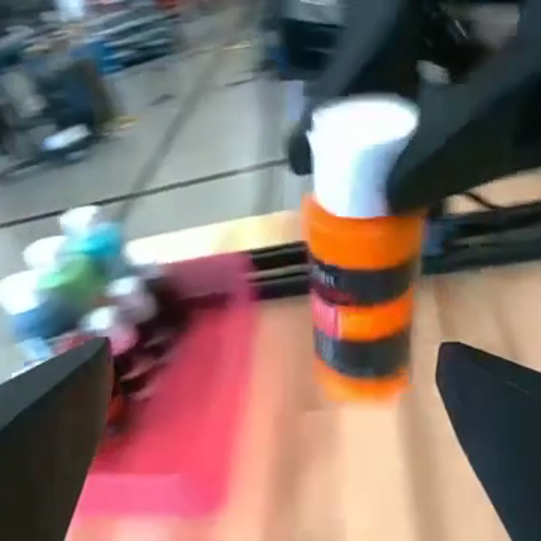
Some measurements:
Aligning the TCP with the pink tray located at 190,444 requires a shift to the left.
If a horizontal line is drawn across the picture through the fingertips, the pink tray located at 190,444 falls below it.
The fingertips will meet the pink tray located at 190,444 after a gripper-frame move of 0.048m to the left, 0.224m down and 0.246m forward.
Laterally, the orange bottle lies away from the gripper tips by 0.024m to the right.
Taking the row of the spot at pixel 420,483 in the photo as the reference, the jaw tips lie above it.
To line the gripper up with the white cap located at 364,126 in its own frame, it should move 0.021m to the right and 0.049m up.
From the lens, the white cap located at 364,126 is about 0.114m away.
